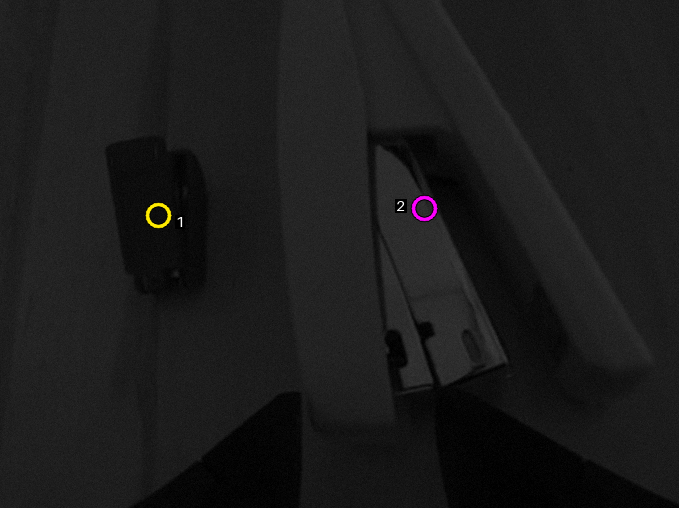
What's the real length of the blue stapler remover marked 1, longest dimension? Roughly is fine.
Around 4 cm, longest side.
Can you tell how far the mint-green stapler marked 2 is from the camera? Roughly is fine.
It's roughly 12 cm from the lens.
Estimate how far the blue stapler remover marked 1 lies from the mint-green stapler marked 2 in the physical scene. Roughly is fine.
About 7 cm, straight-line.
